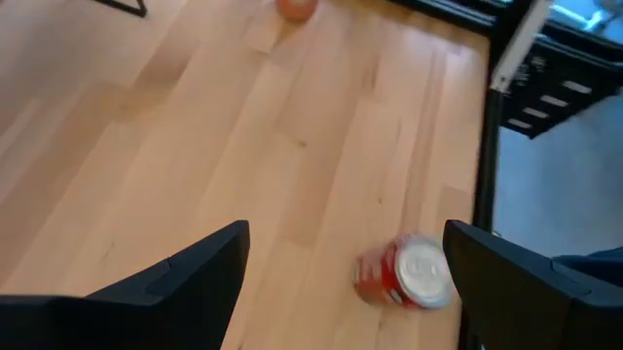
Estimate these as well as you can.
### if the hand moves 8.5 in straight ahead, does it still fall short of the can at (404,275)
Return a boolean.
false

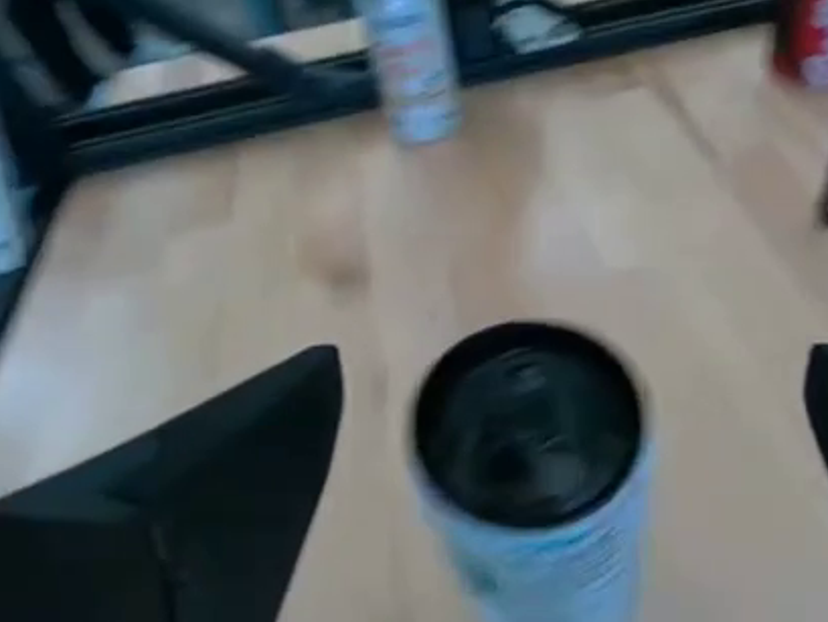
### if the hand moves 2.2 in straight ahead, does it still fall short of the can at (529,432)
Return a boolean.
false

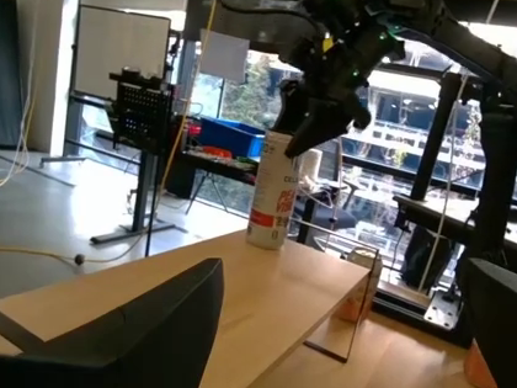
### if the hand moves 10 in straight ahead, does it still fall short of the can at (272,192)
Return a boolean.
true

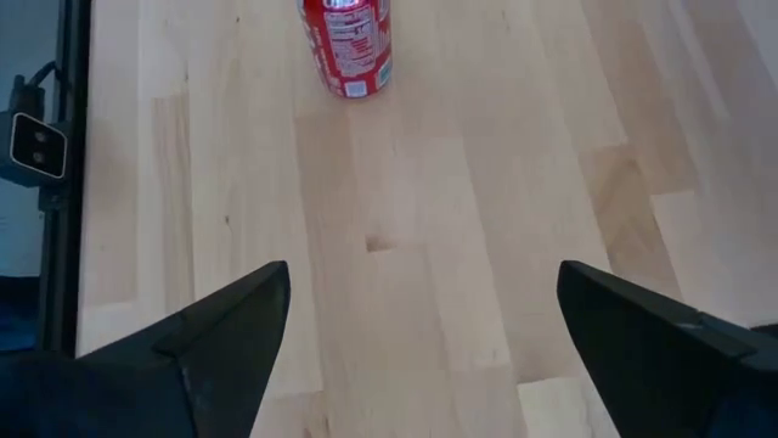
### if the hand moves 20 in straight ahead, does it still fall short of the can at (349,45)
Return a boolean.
false

